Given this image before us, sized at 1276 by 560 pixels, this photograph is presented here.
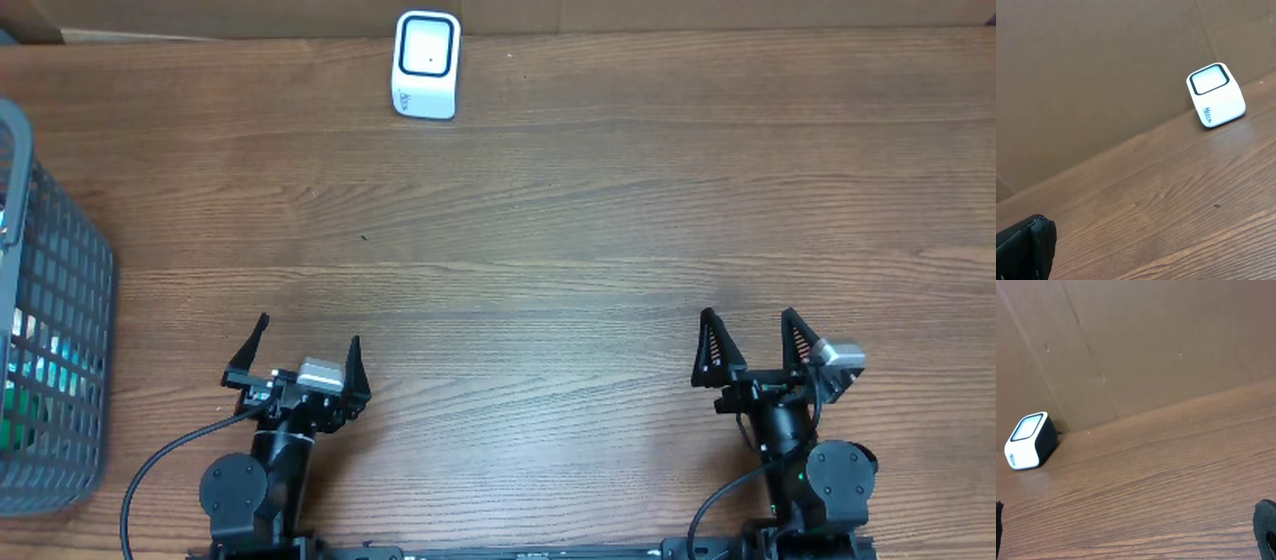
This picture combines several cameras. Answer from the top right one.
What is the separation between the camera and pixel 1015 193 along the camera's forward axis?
78.0 centimetres

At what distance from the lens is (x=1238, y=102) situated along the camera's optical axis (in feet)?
1.483

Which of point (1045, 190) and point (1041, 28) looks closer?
point (1041, 28)

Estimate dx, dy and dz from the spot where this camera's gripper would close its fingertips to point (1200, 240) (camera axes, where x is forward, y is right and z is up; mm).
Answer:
(196, 64, -84)

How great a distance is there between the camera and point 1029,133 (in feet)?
2.251

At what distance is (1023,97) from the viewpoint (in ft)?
2.102

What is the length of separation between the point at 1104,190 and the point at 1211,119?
0.810 ft

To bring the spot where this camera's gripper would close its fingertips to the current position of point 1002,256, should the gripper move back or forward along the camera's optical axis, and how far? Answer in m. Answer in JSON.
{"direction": "back", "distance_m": 0.018}

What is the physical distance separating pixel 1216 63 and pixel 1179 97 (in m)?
0.130

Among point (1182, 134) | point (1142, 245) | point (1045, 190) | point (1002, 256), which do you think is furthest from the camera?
point (1045, 190)

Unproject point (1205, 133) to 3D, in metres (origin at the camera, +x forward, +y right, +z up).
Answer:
(0.489, 0.138, 0.013)

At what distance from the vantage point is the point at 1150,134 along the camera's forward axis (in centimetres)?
61.5

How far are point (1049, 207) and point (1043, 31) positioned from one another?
0.372 m

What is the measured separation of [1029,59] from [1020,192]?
0.346 meters

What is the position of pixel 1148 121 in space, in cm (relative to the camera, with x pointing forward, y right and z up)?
(65.6, 3.3, 4.7)

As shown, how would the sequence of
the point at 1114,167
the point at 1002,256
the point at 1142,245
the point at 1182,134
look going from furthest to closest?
the point at 1114,167 → the point at 1182,134 → the point at 1142,245 → the point at 1002,256

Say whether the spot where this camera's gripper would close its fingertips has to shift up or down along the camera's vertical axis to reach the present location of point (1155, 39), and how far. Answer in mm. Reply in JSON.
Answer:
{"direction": "up", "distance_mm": 257}

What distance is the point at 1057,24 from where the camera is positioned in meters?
0.559

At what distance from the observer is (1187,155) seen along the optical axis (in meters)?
0.453

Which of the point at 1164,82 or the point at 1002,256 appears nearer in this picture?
the point at 1002,256

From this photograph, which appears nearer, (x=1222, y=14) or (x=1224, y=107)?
(x=1224, y=107)

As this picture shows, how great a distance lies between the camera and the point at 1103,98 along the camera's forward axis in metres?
0.633

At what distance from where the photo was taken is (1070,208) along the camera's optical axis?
508mm

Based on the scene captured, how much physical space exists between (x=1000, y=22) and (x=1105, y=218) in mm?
458

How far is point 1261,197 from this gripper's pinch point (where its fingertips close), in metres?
0.247

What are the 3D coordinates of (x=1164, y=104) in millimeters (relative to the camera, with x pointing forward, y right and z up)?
(632, 73, 89)

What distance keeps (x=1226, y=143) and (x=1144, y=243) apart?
0.214 metres
